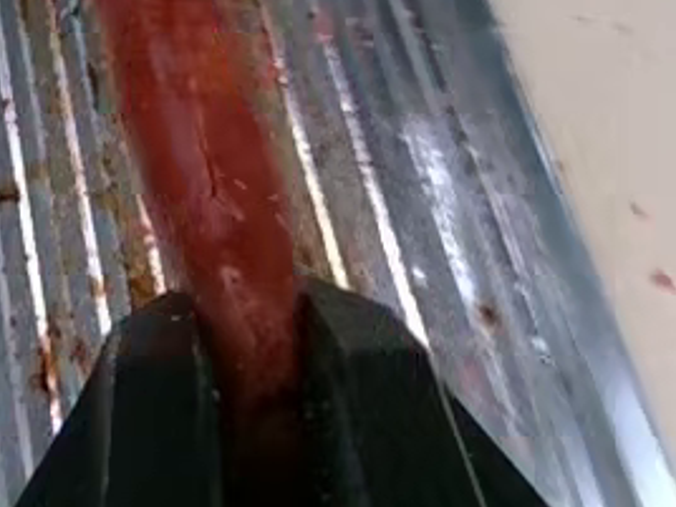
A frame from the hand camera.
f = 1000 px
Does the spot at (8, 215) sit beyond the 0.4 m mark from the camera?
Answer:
No
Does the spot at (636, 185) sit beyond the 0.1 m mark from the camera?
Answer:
Yes
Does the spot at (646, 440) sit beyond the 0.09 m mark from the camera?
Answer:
Yes
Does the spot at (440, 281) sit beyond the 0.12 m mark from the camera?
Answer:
Yes
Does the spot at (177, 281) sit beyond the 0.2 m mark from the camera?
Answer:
No
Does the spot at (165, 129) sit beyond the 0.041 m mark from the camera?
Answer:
Yes
